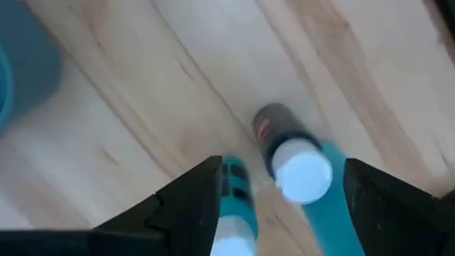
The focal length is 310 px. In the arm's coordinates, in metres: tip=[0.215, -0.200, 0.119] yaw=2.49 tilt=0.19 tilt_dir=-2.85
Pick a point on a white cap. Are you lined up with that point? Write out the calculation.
White cap: pixel (303, 168)
Where the gripper would land: (252, 105)
Offset right in the picture ≈ 0.015 m
Offset up in the picture ≈ -0.013 m
Picture right, in the arm's axes = (cos(yaw), sin(yaw)) = (cos(2.49), sin(2.49)) = (-0.795, 0.606)
Picture up, in the arm's axes = (-sin(yaw), cos(yaw)) = (-0.606, -0.795)
Move = offset right × picture right + offset up × picture up = 0.015 × (-0.795, 0.606) + (-0.013) × (-0.606, -0.795) = (-0.004, 0.019) m
New position = tip + move = (0.215, -0.200) + (-0.004, 0.019) = (0.211, -0.181) m
Distance to move = √((-0.004)² + 0.019²) = 0.019 m
Lined up (within 0.02 m)? 0.019 < 0.02, so yes
